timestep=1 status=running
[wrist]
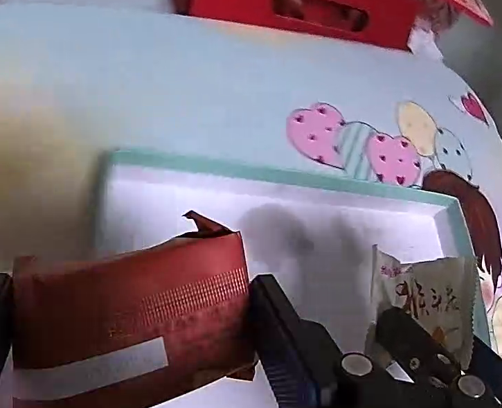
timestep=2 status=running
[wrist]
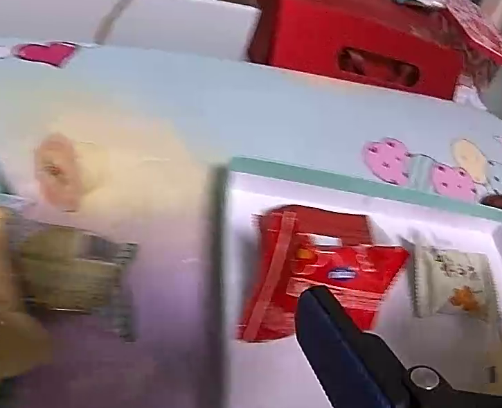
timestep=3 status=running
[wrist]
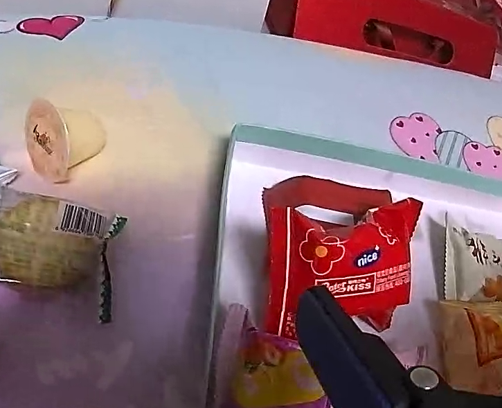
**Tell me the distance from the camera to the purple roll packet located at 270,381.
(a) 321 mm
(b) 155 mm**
b

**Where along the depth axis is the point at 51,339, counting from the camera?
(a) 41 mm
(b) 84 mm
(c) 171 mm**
c

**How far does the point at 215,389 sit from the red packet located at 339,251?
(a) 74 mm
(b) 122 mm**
a

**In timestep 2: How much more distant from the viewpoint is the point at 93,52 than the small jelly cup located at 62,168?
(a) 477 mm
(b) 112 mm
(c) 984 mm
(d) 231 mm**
b

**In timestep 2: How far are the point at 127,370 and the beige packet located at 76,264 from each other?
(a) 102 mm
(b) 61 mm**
b

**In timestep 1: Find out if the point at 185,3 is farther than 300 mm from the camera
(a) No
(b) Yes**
b

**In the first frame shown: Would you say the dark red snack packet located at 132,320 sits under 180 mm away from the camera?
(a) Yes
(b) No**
a

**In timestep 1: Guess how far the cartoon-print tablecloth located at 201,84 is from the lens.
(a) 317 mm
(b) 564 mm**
a

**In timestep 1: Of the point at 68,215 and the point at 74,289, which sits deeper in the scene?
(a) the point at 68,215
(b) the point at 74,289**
a

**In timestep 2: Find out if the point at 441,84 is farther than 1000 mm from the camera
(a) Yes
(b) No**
b

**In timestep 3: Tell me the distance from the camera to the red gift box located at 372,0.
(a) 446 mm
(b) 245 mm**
a

